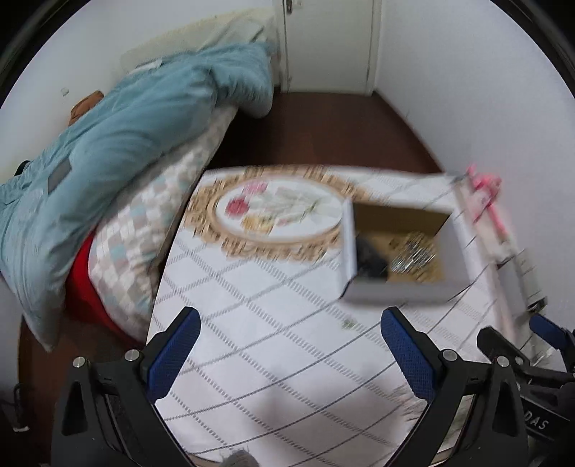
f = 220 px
**Question:** What is the distance between the white checked tablecloth at (272, 323) and the round gold-rimmed floral tray at (280, 212), measured point to point?
**Answer:** 18.4cm.

**Question:** Which of the two, the round gold-rimmed floral tray at (280, 212) or the open cardboard box at (402, 289), is further from the camera?
**Answer:** The round gold-rimmed floral tray.

**Question:** What's the z-distance of the white checked tablecloth at (272, 323) from the camera?
**Answer:** 27.0cm.

**Question:** How far from the camera would you say the teal blanket at (125, 143) is?
**Answer:** 30.9cm.

**Question:** The open cardboard box at (402, 289) to the surface at (166, 276), how far?
**Answer:** 33.5cm.

